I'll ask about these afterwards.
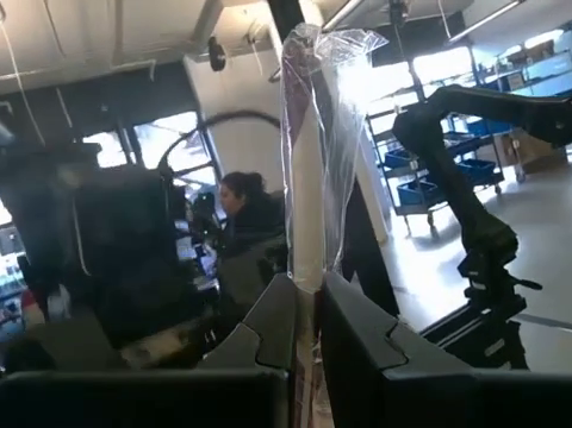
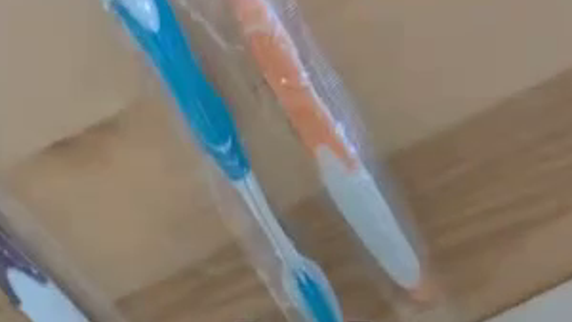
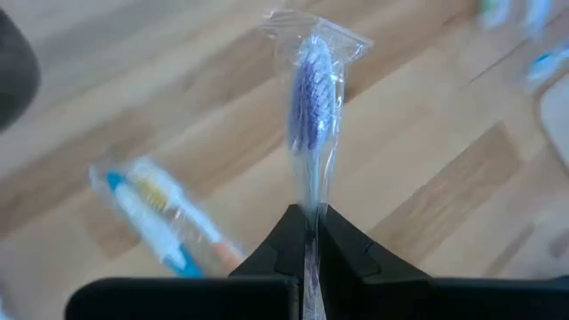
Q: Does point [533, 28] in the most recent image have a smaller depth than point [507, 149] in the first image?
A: yes
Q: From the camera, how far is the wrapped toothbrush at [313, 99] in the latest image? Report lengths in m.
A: 0.10 metres
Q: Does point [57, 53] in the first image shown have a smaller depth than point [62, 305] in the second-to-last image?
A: no
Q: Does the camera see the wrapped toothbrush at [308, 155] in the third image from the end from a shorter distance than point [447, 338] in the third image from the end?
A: yes
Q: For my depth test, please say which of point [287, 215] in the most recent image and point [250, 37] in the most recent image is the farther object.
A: point [250, 37] in the most recent image
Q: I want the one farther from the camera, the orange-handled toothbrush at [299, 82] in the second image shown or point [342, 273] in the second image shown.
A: point [342, 273] in the second image shown
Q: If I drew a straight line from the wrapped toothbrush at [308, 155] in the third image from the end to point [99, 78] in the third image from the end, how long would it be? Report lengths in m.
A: 4.76 metres
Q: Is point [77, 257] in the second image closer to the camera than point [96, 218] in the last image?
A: no
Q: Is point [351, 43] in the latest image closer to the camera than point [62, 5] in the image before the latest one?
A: no
